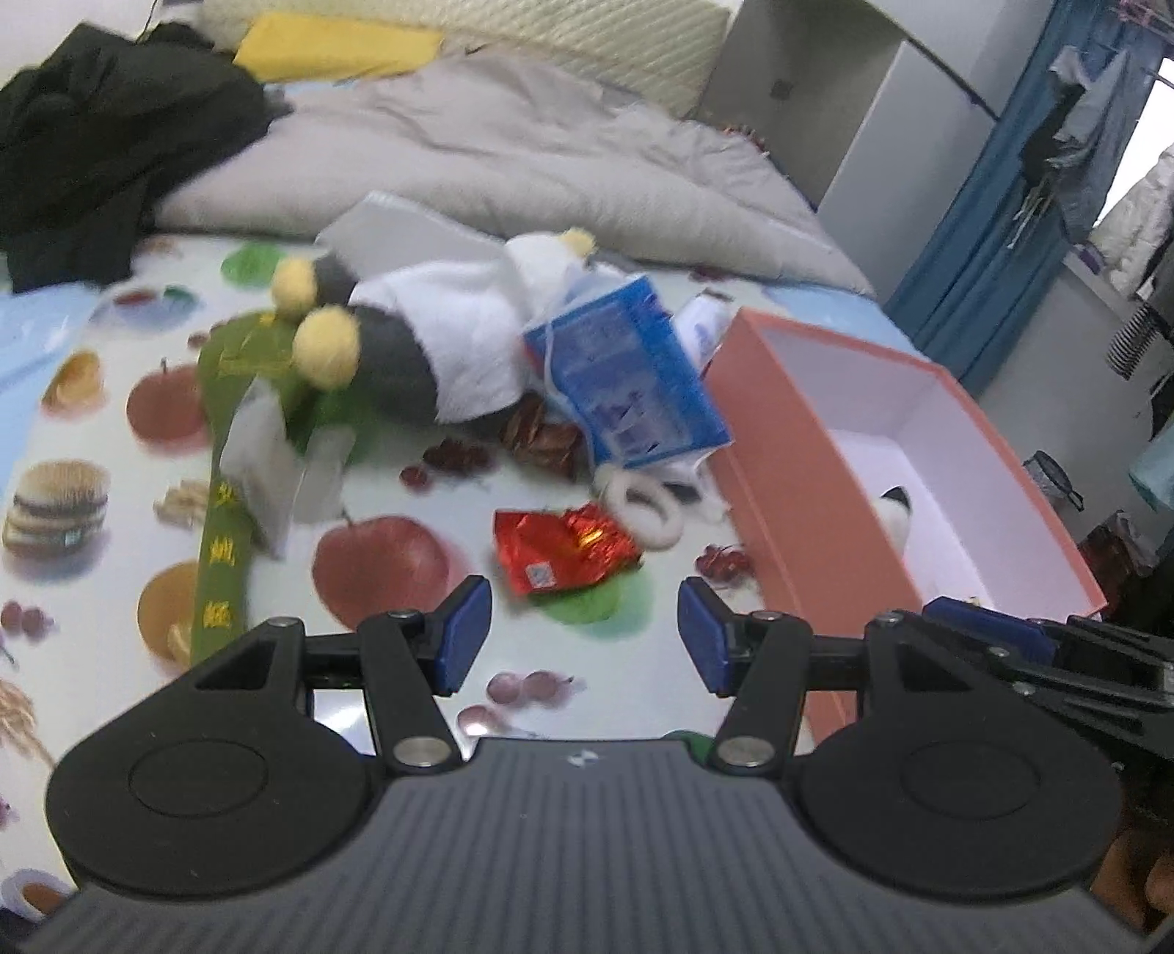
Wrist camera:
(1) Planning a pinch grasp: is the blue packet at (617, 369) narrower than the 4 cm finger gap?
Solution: No
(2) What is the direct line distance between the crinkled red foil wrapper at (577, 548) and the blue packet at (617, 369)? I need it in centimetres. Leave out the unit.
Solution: 12.3
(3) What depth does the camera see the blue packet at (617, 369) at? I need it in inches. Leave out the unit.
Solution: 14.5
